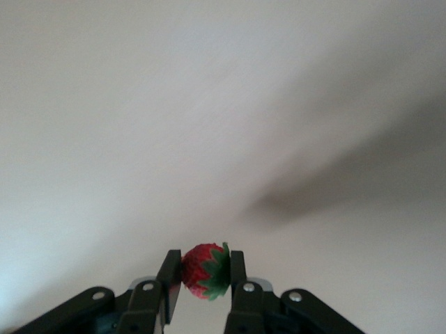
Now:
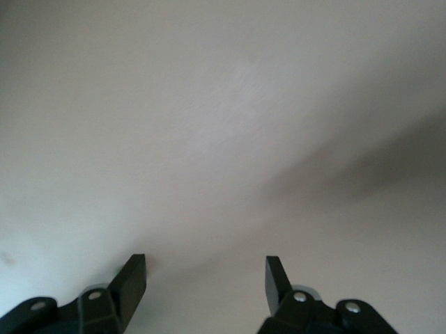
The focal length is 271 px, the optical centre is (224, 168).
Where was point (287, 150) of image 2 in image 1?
[237, 109]
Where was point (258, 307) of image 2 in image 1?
[215, 308]
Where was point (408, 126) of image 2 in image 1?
[389, 68]
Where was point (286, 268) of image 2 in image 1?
[245, 260]
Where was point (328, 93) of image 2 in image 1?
[286, 28]
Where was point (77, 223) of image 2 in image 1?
out of view
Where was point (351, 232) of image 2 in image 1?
[321, 213]
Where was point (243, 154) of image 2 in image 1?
[183, 117]
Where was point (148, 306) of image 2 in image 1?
hidden
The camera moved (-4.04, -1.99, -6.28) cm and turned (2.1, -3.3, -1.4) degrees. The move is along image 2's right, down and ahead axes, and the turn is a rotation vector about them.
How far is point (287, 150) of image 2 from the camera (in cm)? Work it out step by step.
In image 1: (237, 109)
Lens distortion: small
Corrected for the turn = (237, 109) rotated by (-2.1, 3.3, 1.4) degrees = (254, 120)
Disparity in x = 254 - 287 = -33 px
Pixels from centre = 254 - 224 = 30 px
Depth = (focal length * move right - pixels from centre * move ahead) / disparity = (271 * (-4.04) - 30 * (-6.28)) / (-33) = (-1094.84 - (-188.4)) / (-33) = -906.44 / (-33) = 27.5 cm
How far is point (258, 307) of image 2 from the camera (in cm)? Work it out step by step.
In image 1: (215, 308)
Lens distortion: small
Corrected for the turn = (215, 308) rotated by (-2.1, 3.3, 1.4) degrees = (227, 321)
Disparity in x = 227 - 258 = -31 px
Pixels from centre = 227 - 224 = 3 px
Depth = (focal length * move right - pixels from centre * move ahead) / disparity = (271 * (-4.04) - 3 * (-6.28)) / (-31) = (-1094.84 - (-18.84)) / (-31) = -1076 / (-31) = 34.7 cm
